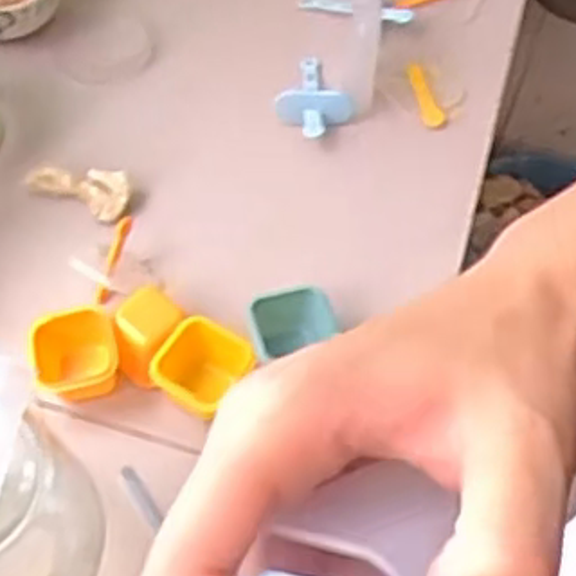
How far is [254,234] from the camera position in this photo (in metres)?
0.73

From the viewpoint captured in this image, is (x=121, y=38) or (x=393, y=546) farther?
(x=121, y=38)

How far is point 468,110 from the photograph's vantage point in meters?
0.78

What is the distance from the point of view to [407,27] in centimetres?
81.8

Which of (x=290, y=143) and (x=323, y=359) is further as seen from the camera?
(x=290, y=143)

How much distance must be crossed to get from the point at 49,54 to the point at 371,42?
0.817ft

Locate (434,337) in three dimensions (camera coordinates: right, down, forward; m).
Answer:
(0.036, 0.012, 0.259)

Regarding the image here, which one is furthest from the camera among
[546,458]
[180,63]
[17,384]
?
[180,63]

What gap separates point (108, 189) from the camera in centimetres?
71.8

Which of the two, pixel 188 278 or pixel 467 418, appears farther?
pixel 188 278

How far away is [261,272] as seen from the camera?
28.44 inches

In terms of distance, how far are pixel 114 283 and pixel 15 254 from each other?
11.4 cm

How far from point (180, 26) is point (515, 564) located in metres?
0.68

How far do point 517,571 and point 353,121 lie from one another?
1.947 ft

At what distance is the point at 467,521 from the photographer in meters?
0.22

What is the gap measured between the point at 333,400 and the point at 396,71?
605 millimetres

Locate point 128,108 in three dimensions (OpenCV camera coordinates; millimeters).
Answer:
(-121, -136, 777)

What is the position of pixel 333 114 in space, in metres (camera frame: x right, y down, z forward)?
(0.034, -0.129, 0.770)

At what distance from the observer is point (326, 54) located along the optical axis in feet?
2.64

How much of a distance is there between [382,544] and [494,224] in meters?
1.08

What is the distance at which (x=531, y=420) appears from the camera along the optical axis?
23.6cm

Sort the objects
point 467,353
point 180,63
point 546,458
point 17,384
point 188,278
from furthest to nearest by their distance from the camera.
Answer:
point 180,63 → point 188,278 → point 17,384 → point 467,353 → point 546,458

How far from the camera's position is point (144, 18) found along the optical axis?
2.676 feet
